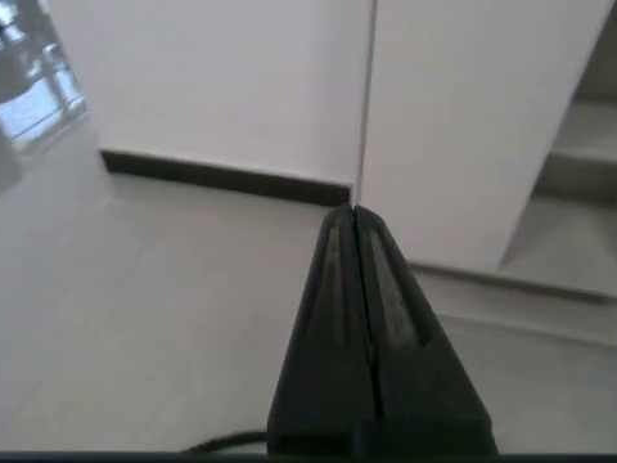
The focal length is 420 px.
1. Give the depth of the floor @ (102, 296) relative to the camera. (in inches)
The floor @ (102, 296) sits 23.7 inches from the camera.
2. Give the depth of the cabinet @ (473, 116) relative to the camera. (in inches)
The cabinet @ (473, 116) sits 15.1 inches from the camera.
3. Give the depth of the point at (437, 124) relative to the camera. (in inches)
The point at (437, 124) sits 15.6 inches from the camera.
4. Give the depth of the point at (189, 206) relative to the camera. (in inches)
The point at (189, 206) sits 28.6 inches from the camera.
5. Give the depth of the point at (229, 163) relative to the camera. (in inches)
The point at (229, 163) sits 28.8 inches from the camera.
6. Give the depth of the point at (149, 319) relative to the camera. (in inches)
The point at (149, 319) sits 22.7 inches from the camera.
